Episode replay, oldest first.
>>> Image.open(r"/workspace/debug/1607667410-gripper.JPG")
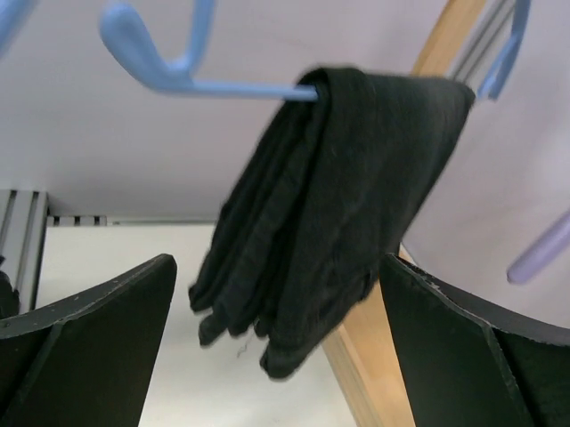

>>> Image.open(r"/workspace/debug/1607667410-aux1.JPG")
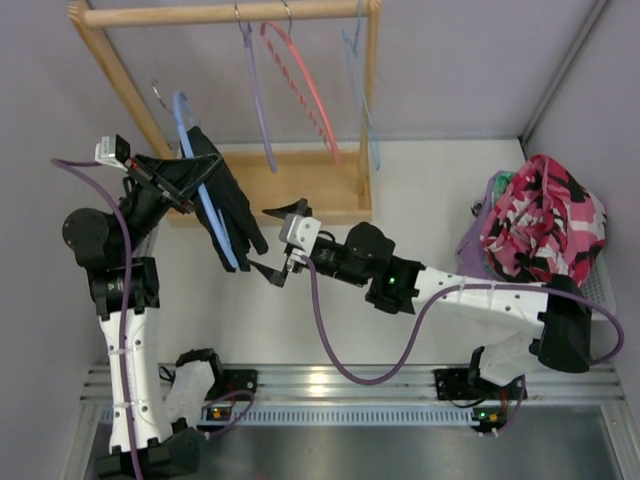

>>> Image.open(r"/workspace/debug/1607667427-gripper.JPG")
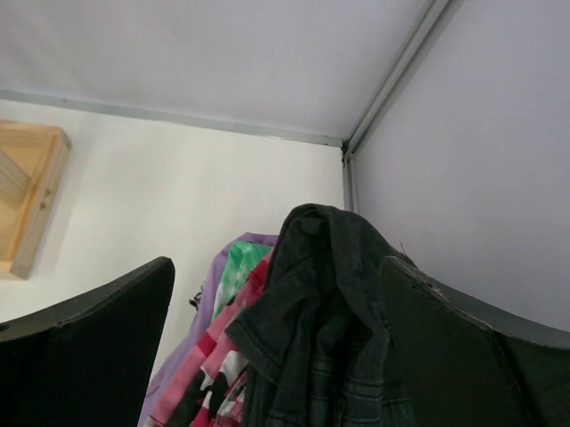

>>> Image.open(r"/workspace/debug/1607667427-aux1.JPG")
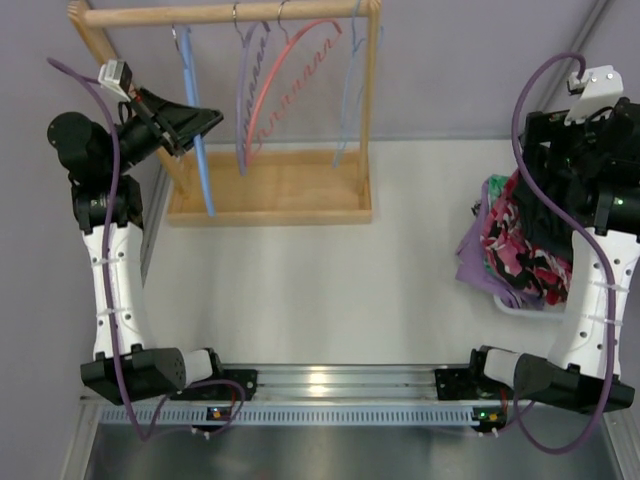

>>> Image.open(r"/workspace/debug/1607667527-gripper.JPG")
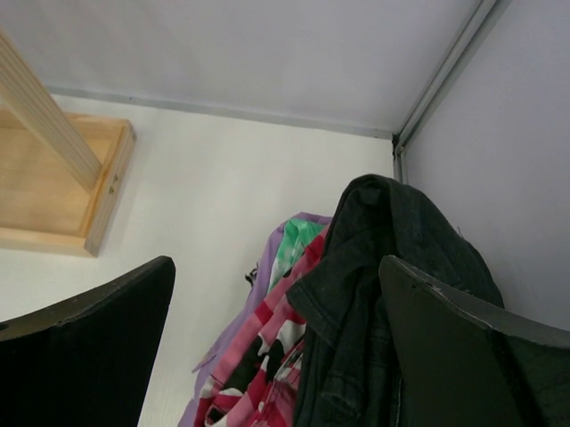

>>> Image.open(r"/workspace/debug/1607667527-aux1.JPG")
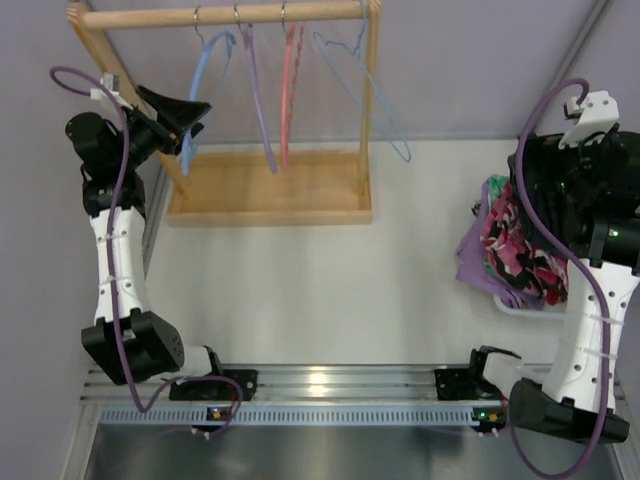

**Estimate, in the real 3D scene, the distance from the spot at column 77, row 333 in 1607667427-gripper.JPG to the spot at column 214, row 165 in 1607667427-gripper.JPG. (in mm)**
585

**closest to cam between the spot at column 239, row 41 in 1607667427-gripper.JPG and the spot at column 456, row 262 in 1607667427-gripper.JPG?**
spot at column 456, row 262 in 1607667427-gripper.JPG

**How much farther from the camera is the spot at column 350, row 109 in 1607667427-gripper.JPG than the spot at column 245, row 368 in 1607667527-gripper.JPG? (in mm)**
359

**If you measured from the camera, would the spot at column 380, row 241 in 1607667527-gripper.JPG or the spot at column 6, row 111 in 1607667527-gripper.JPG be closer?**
spot at column 380, row 241 in 1607667527-gripper.JPG

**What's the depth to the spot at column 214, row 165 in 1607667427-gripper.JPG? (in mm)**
645

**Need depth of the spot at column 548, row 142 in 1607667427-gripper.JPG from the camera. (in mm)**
303

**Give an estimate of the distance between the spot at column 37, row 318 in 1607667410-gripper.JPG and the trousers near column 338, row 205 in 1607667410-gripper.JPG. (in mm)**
148

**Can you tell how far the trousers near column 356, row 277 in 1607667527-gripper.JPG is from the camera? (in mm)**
301

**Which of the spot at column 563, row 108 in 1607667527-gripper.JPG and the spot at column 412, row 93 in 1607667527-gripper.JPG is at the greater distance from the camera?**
spot at column 412, row 93 in 1607667527-gripper.JPG

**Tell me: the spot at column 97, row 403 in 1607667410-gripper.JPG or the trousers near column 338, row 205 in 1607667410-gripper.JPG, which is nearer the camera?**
spot at column 97, row 403 in 1607667410-gripper.JPG

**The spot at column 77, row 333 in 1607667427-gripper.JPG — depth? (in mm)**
79

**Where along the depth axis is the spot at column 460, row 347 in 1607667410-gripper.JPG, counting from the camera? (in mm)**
83

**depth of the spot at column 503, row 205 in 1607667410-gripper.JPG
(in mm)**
638

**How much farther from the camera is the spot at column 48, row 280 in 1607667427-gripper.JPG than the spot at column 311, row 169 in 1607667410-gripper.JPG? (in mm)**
316

